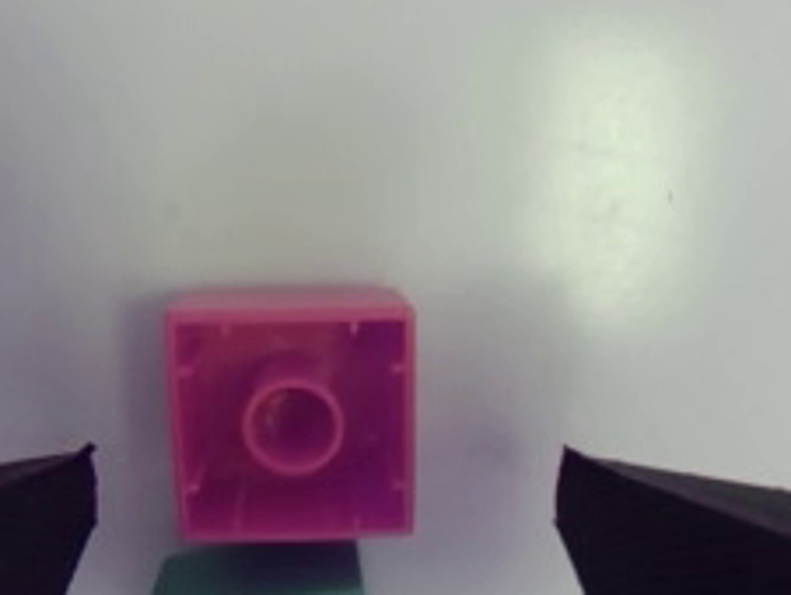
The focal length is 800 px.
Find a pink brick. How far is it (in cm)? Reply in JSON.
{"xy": [285, 358], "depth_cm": 10.8}
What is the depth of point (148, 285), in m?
0.12
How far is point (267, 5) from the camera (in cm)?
11.9
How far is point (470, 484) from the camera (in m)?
0.13
